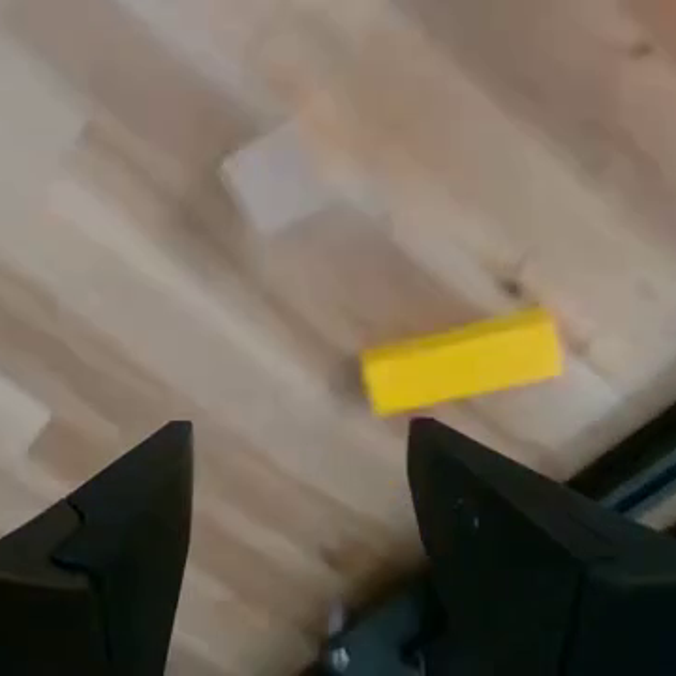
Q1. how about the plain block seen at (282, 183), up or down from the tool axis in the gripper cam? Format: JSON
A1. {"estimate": "up"}

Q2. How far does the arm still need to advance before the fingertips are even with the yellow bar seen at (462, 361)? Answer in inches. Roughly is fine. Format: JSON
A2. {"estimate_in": 5}

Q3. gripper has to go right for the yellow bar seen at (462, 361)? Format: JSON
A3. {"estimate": true}

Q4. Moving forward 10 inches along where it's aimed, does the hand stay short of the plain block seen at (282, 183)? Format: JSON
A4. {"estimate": false}

